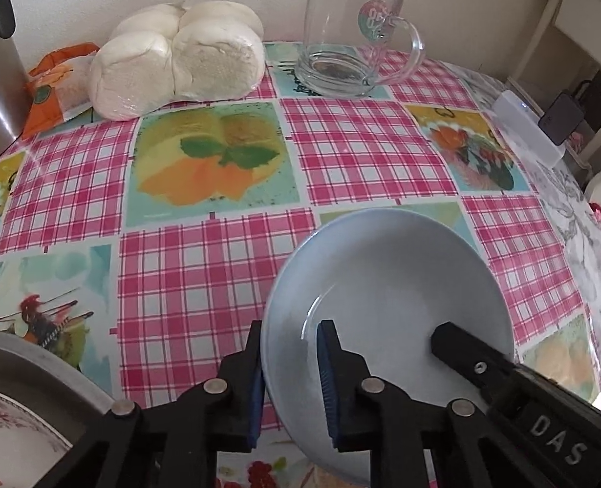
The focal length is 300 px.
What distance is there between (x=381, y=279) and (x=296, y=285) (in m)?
0.05

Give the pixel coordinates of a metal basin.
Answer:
[2, 361]

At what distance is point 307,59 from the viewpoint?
24.4cm

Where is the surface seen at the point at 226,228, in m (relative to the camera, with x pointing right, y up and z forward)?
(-0.044, 0.009, 0.176)

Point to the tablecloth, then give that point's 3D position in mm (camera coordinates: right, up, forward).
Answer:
(203, 278), at (-54, -19, 160)

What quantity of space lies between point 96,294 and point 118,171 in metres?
0.09

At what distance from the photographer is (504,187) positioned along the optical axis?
0.771ft

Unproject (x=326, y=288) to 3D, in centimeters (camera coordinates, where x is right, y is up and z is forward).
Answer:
(1.3, -2.2, 14.3)

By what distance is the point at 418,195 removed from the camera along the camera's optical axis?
20.9 centimetres

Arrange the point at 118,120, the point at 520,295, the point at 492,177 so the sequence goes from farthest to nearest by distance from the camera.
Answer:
the point at 492,177, the point at 118,120, the point at 520,295

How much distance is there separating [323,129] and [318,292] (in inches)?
5.67

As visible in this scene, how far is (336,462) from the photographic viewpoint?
0.09 metres

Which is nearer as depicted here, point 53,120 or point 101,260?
point 101,260

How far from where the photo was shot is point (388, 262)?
0.15 m

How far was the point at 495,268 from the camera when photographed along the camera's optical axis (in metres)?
0.19

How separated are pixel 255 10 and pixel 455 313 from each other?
0.40 metres

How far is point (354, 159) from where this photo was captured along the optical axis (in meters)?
0.21

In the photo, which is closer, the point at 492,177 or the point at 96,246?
the point at 96,246

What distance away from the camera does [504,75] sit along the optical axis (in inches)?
16.55
